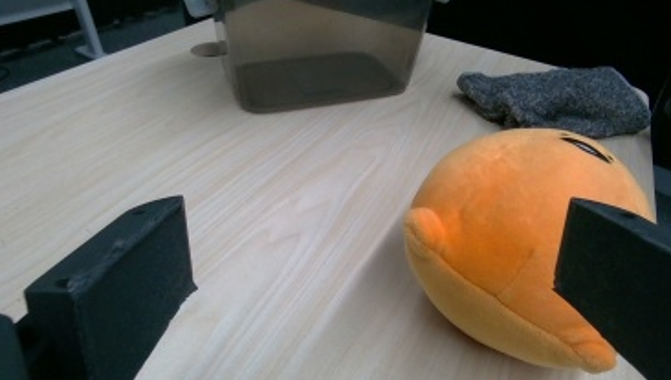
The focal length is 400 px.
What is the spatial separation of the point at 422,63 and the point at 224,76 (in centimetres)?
25.5

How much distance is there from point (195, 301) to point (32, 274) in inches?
4.22

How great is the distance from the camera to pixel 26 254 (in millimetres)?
259

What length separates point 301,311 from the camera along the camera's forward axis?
9.45 inches

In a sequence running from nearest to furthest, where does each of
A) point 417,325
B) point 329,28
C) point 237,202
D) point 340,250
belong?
point 417,325
point 340,250
point 237,202
point 329,28

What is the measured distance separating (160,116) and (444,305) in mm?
324

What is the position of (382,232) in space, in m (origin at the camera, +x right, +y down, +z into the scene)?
(0.034, 0.031, 0.293)

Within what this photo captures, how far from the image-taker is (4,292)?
0.238 m

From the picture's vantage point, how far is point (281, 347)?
222 millimetres

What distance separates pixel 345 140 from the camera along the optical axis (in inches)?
14.90

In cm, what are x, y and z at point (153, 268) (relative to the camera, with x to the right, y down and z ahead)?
(-3.3, 1.4, 7.3)

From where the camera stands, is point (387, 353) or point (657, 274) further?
point (387, 353)

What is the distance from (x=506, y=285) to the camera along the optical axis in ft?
0.579

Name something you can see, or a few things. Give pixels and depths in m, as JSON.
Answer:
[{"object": "grey knitted cloth", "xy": [560, 100], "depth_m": 0.400}, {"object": "box", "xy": [323, 59], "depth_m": 0.383}, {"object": "orange plush toy", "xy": [525, 232], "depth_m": 0.177}]

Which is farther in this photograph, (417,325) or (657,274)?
(417,325)

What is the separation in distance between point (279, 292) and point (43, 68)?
2143mm

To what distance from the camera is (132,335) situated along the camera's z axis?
0.220ft

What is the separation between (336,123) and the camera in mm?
400
